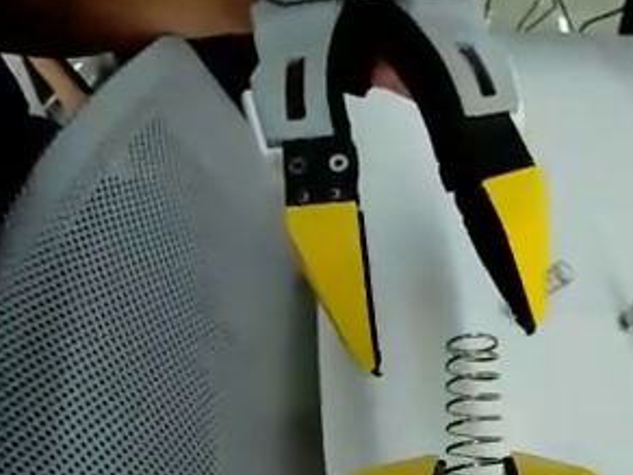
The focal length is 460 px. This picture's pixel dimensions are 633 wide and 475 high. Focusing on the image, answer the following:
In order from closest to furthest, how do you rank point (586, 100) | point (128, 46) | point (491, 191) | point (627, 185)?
point (491, 191)
point (128, 46)
point (627, 185)
point (586, 100)

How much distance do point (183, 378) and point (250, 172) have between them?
150 millimetres

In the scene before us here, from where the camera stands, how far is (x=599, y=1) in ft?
7.363

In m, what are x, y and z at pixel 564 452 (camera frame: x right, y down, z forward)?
(0.126, 0.117, 0.201)

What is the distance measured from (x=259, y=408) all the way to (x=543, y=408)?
16.7cm

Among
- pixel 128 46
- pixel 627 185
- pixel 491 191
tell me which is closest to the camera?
pixel 491 191

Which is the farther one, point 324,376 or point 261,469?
point 324,376

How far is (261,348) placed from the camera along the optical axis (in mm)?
289

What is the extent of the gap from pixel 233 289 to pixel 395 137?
0.681 ft

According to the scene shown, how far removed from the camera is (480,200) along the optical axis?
13.2cm

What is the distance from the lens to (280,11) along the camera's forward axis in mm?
150

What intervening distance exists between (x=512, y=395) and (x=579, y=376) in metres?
0.043

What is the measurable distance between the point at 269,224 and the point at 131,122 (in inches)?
5.23

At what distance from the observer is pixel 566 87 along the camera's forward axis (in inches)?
16.49

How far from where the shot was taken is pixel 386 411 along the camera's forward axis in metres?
0.245

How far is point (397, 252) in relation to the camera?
0.318 meters

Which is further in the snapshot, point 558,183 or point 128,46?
point 558,183

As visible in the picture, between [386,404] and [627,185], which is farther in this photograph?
[627,185]

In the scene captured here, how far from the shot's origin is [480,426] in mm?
224

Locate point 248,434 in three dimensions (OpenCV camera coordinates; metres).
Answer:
(-0.046, 0.112, 0.252)

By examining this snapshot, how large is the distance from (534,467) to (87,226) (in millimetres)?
208

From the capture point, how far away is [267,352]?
11.43 inches

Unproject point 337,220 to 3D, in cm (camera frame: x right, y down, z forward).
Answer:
(0.6, -0.5, 13.1)
